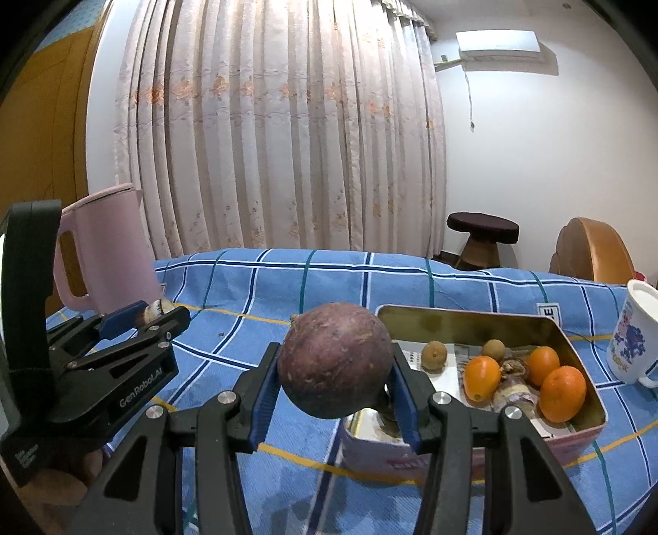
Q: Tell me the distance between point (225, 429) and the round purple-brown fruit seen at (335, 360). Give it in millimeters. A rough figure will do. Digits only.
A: 42
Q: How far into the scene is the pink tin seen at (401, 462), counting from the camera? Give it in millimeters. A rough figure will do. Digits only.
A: 114
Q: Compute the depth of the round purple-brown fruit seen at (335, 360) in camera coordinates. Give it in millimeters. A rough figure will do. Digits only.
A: 80
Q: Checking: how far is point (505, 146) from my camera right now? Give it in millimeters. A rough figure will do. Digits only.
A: 1586
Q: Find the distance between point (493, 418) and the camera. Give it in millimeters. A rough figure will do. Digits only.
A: 64
